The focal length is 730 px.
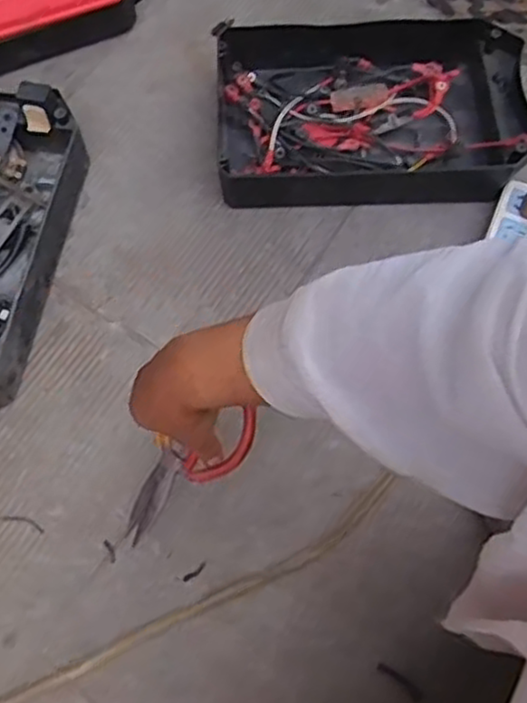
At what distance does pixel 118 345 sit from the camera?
799 millimetres

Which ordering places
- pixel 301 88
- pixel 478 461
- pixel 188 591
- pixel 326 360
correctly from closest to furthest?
pixel 478 461, pixel 326 360, pixel 188 591, pixel 301 88

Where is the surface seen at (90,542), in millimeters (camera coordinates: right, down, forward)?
(-170, 182, 735)

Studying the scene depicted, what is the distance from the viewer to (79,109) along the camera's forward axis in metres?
0.874

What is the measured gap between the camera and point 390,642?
2.349 ft

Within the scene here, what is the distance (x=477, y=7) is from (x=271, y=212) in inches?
18.05

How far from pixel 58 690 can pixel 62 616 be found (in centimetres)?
6.0

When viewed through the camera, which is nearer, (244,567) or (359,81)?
(244,567)

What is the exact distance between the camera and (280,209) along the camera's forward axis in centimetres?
83.3

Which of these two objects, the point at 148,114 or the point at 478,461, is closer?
the point at 478,461

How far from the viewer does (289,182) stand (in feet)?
2.608

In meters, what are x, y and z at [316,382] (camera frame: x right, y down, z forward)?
(0.030, 0.016, 0.422)

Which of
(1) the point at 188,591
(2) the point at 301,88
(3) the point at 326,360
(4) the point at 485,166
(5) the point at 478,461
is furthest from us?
(2) the point at 301,88

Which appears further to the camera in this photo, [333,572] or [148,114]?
[148,114]

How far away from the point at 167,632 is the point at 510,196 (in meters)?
0.585

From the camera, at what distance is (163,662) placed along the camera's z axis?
703 mm

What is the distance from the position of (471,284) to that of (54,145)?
0.645m

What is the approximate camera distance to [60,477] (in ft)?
2.470

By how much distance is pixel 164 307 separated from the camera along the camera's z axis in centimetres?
80.7

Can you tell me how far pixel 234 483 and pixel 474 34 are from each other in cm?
60.5

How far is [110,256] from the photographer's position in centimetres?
82.8

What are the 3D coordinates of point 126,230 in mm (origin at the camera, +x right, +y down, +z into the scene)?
(-161, -142, 834)

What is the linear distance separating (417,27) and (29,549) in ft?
2.400
